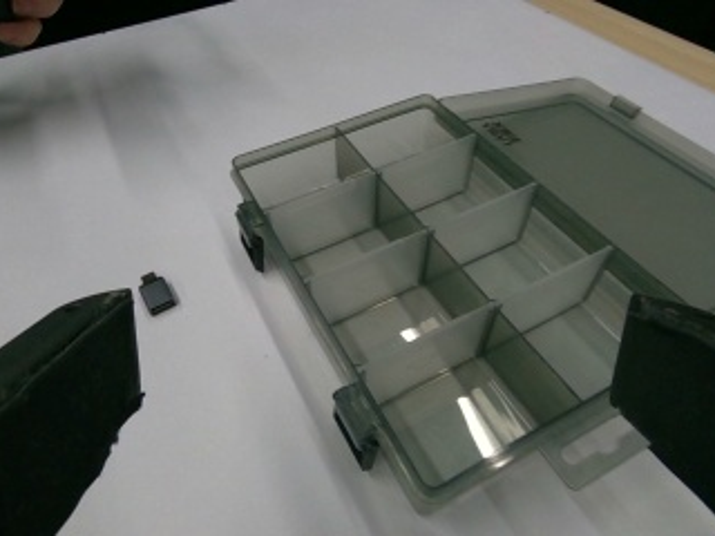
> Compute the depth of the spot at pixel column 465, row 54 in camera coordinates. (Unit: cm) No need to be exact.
It's about 41 cm away.
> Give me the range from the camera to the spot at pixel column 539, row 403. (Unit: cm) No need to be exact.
The spot at pixel column 539, row 403 sits about 20 cm away.
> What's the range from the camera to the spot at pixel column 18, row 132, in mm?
That's 361 mm.
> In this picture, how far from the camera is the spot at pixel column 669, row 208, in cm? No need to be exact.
The camera is 29 cm from the spot at pixel column 669, row 208.
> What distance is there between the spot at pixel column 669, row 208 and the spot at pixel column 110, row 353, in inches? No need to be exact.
Roughly 12 in.
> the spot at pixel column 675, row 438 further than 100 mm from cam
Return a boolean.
false
